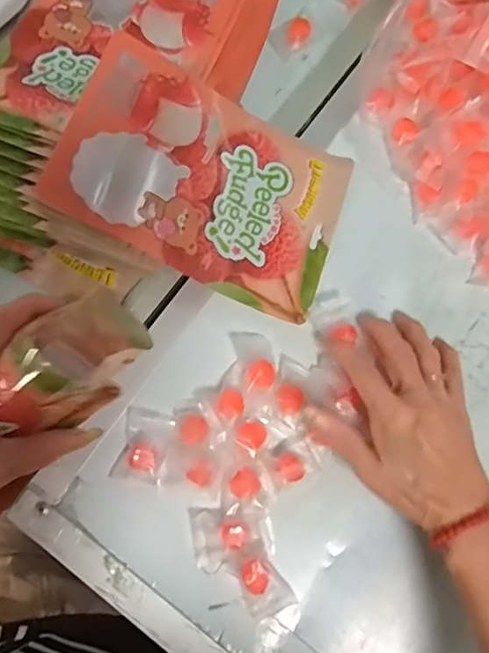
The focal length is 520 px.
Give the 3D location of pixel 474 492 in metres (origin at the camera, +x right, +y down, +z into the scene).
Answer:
(0.141, 0.102, 0.320)

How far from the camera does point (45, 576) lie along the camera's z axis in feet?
1.495

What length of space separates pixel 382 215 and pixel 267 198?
0.319 ft

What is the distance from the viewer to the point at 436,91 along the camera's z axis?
1.398 ft

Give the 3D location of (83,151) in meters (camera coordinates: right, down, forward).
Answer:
(-0.112, -0.121, 0.357)

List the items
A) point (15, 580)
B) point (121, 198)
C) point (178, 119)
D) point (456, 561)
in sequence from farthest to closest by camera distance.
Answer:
point (15, 580) → point (178, 119) → point (121, 198) → point (456, 561)

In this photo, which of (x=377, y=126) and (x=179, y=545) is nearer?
(x=179, y=545)

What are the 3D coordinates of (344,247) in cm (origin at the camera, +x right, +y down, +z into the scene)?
(8.2, -6.5, 42.9)

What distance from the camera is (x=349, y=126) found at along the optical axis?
0.458m

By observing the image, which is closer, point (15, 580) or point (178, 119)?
point (178, 119)

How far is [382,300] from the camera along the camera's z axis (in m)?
0.417

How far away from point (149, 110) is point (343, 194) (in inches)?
6.76

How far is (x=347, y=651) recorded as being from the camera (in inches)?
14.27

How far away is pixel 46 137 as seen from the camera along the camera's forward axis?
0.381m

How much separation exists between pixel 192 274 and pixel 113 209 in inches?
2.88

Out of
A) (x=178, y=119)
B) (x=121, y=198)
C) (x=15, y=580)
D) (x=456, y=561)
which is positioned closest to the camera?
(x=456, y=561)

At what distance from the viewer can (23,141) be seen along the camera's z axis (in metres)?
0.376

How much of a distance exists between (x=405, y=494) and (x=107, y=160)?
299mm

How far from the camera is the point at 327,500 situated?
0.386m

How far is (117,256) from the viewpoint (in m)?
0.395

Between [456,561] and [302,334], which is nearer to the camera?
[456,561]

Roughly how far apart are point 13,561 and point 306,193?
41.3 centimetres

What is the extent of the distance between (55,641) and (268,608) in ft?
0.562
